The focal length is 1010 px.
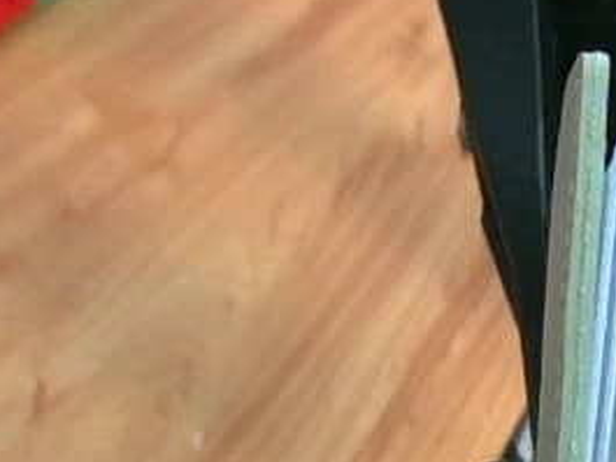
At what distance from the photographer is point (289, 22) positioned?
28.15 inches

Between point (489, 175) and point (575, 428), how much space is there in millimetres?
79

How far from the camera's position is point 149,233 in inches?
22.62

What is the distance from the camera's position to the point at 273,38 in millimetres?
702

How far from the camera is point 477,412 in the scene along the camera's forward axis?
1.872ft

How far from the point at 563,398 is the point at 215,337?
1.450 feet

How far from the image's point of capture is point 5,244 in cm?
54.3

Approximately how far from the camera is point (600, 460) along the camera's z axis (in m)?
0.11

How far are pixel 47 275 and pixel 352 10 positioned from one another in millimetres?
317

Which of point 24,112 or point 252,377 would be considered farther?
point 24,112

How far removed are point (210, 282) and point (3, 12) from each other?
17.3 centimetres

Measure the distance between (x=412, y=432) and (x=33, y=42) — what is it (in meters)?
0.30

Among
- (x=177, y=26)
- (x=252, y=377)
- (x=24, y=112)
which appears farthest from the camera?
(x=177, y=26)

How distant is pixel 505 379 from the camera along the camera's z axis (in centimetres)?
59.2

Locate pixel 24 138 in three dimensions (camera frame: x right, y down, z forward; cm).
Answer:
(-14.0, -4.5, 58.5)

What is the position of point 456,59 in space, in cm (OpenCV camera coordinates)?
(2.7, -3.0, 18.2)

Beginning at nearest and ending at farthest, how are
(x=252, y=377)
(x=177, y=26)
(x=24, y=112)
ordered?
(x=252, y=377) → (x=24, y=112) → (x=177, y=26)

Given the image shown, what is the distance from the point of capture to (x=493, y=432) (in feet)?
1.86

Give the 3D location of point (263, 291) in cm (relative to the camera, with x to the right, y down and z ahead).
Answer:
(-2.2, 3.4, 57.6)

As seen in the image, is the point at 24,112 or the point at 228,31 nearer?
the point at 24,112

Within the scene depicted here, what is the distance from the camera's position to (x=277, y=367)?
0.55 meters

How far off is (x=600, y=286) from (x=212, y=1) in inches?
23.78
